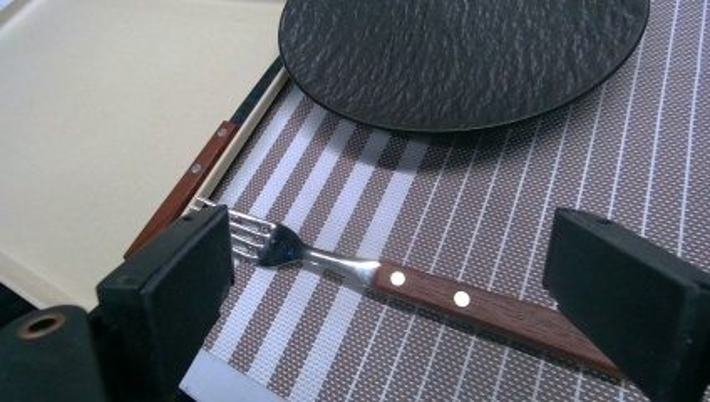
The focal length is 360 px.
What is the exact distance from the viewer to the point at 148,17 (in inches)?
12.73

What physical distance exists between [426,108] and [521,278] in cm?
9.5

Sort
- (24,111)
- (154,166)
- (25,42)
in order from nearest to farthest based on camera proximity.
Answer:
1. (154,166)
2. (24,111)
3. (25,42)

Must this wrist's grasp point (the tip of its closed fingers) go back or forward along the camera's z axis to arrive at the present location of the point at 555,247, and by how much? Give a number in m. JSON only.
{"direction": "back", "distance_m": 0.022}

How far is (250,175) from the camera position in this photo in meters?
0.215

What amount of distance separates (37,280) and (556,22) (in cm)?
33.3

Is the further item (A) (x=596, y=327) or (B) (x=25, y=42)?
(B) (x=25, y=42)

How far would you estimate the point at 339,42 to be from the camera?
0.229 metres

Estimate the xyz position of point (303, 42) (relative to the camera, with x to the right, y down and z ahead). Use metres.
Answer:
(-0.031, -0.101, 0.229)

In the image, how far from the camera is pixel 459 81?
198 millimetres

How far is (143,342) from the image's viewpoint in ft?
0.205

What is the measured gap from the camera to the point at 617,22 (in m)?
0.187

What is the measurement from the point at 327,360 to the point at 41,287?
6.89 inches

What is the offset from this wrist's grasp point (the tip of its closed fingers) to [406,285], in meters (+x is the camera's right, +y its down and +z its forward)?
(0.013, 0.027, 0.041)

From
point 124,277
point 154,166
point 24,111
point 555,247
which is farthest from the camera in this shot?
point 24,111

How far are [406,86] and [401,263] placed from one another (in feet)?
0.326

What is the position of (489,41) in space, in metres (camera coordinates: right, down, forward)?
(0.080, -0.094, 0.211)

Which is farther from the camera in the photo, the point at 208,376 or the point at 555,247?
the point at 208,376

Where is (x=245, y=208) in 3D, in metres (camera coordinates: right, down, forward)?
(-0.061, 0.004, 0.204)

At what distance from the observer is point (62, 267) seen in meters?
0.212

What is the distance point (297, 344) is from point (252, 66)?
19.5 cm

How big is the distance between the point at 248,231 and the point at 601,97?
20.0 cm

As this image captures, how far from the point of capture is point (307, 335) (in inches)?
6.45

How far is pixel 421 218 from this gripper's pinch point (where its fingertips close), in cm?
7.1

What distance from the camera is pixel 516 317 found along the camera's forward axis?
139 millimetres

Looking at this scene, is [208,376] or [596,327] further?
[208,376]

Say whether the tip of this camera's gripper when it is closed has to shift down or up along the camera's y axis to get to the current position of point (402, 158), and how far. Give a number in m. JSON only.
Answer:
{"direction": "up", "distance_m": 0.032}
